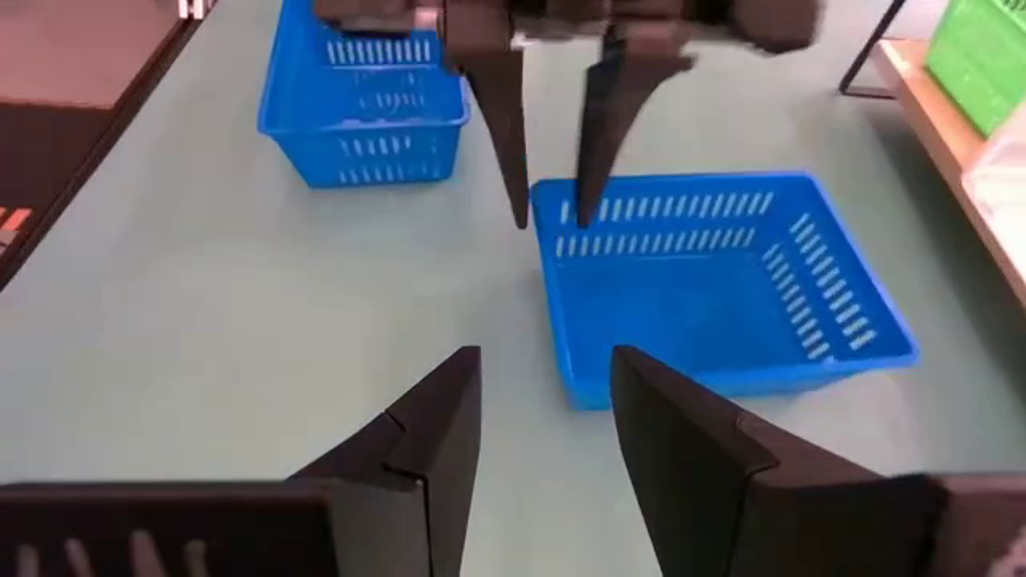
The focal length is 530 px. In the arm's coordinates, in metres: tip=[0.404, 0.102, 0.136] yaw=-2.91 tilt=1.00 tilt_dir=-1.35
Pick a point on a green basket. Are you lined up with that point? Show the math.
Green basket: pixel (978, 48)
Where the gripper would land if it went straight down: (530, 527)
Offset right in the image: about 0.269 m
Offset up in the image: about 0.252 m
Image right, in the arm's axes = (cos(yaw), sin(yaw)) = (cos(-2.91), sin(-2.91)) = (-0.973, -0.230)
Image up, in the arm's axes = (-sin(yaw), cos(yaw)) = (0.230, -0.973)
Move = offset right * image right + offset up * image up = 0.269 * (-0.973, -0.230) + 0.252 * (0.230, -0.973) = (-0.204, -0.307) m
New position = tip + move = (0.404, 0.102) + (-0.204, -0.307) = (0.200, -0.205) m
Distance to move = sqrt((-0.204)^2 + (-0.307)^2) = 0.369 m
Lined up (within 0.02 m)? 0.369 >= 0.02, so no
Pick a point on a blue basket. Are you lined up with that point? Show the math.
Blue basket: pixel (337, 130)
Where the gripper would land if it went straight down: (530, 527)
Offset right in the image: about -0.101 m
Offset up in the image: about 0.178 m
Image right, in the arm's axes = (cos(yaw), sin(yaw)) = (cos(-2.91), sin(-2.91)) = (-0.973, -0.230)
Image up, in the arm's axes = (-sin(yaw), cos(yaw)) = (0.230, -0.973)
Move = offset right * image right + offset up * image up = -0.101 * (-0.973, -0.230) + 0.178 * (0.230, -0.973) = (0.139, -0.150) m
New position = tip + move = (0.404, 0.102) + (0.139, -0.150) = (0.543, -0.048) m
Distance to move = sqrt(0.139^2 + (-0.150)^2) = 0.205 m
Lined up (within 0.02 m)? 0.205 >= 0.02, so no
